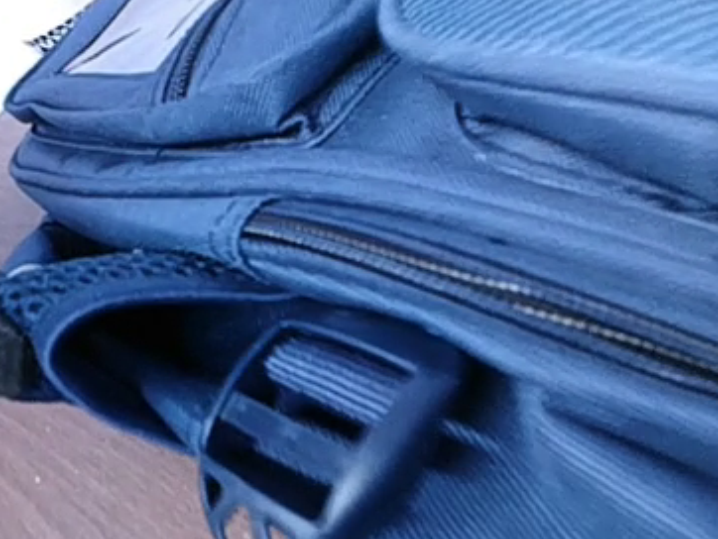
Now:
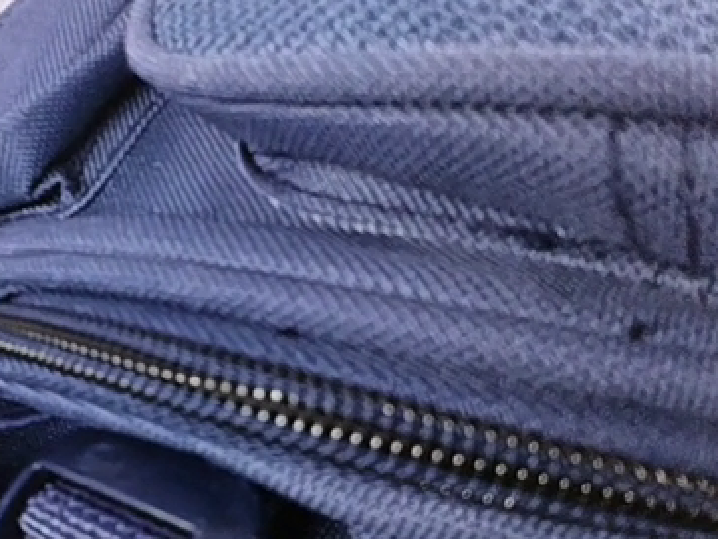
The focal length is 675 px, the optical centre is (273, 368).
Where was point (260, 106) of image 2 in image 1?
[489, 84]
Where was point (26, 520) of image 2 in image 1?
[273, 361]
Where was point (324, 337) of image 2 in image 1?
[524, 246]
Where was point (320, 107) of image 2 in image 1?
[534, 91]
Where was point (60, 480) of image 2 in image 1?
[303, 335]
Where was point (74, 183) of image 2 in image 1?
[312, 123]
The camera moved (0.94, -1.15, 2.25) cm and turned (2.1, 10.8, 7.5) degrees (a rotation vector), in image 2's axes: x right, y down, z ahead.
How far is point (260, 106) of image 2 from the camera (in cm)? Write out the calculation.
In image 1: (489, 84)
Lens distortion: too large to triangulate
Depth by eye ≈ 5.8 cm
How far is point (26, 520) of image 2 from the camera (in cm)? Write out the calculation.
In image 1: (273, 361)
Lens distortion: too large to triangulate
Depth by eye ≈ 6.8 cm
